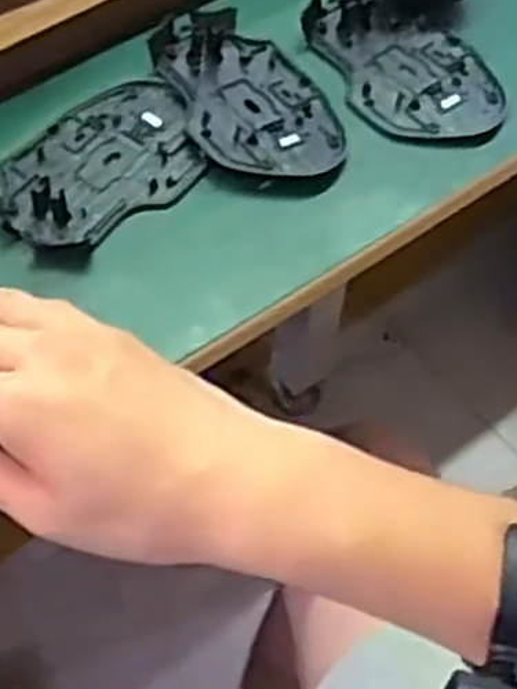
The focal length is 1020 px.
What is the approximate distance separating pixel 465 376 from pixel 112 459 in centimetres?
100.6

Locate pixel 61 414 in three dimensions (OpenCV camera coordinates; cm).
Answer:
(-6.9, 2.4, 35.3)

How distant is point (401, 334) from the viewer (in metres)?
1.315

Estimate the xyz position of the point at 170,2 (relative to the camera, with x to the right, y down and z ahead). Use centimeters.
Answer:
(-4.7, -18.4, 54.1)

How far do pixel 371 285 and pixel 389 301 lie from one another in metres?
0.030

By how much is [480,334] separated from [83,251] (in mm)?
909

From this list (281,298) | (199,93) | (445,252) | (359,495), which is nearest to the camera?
(359,495)

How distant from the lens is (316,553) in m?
0.346

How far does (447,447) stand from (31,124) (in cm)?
92.7

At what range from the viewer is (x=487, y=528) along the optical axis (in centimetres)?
34.5

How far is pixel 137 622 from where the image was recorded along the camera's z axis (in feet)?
3.450

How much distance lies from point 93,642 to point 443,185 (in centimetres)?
74.4

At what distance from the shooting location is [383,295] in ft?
4.296

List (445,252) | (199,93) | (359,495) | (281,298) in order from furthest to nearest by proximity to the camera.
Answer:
(445,252) > (199,93) > (281,298) > (359,495)

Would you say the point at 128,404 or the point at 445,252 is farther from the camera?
the point at 445,252

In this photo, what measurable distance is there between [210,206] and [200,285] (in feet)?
0.145

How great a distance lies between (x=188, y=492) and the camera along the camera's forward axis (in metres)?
0.347

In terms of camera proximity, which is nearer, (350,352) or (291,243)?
(291,243)

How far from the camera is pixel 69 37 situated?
1.714ft

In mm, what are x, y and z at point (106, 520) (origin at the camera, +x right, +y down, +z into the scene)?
(-53, 62, 355)

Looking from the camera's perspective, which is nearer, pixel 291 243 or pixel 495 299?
pixel 291 243

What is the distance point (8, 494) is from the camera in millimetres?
368

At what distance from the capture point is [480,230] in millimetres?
1260
